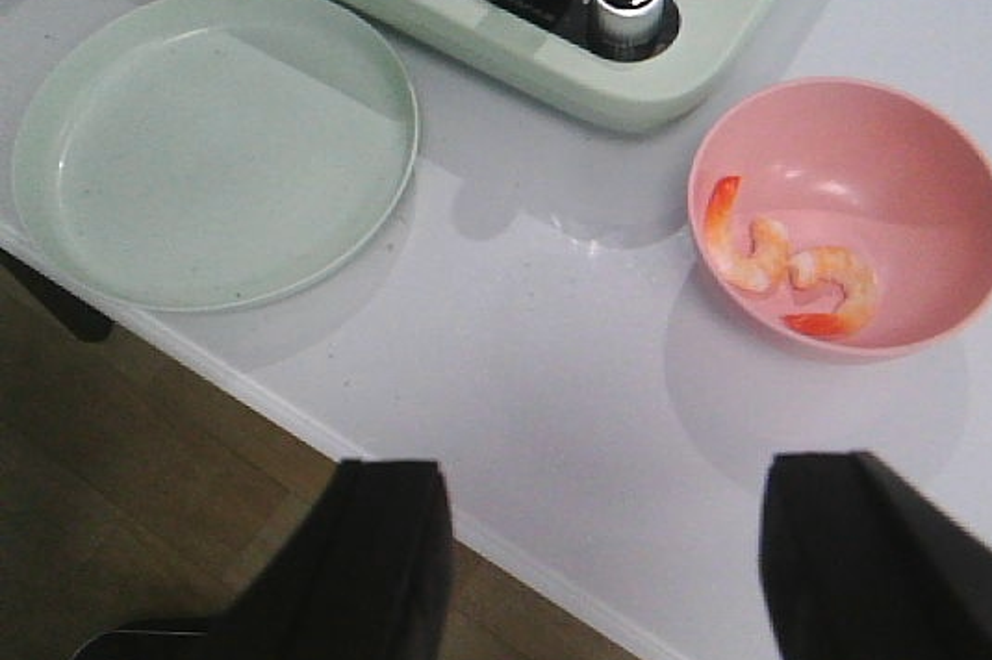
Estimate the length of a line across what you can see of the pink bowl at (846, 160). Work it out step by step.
Physical size ≈ 13.1 cm
Edges: (718, 122), (978, 311)
Apparent size = sqrt((978 - 718)^2 + (311 - 122)^2) = 321 px
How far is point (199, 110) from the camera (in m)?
0.456
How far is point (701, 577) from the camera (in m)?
0.372
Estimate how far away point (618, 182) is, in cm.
45.1
